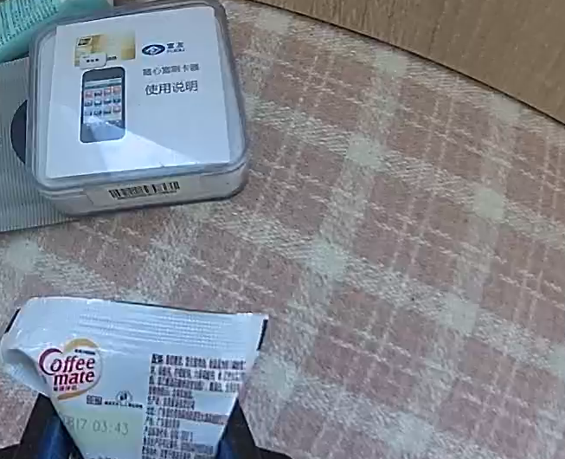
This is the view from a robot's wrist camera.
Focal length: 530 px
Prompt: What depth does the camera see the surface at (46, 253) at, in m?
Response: 0.158 m

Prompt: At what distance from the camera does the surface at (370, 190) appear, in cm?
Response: 16.6 cm

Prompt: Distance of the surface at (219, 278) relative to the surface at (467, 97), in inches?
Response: 4.3 in

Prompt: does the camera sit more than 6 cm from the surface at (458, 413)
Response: Yes

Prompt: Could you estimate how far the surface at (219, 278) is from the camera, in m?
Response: 0.156 m

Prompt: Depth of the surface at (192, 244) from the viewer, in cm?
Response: 16.0 cm

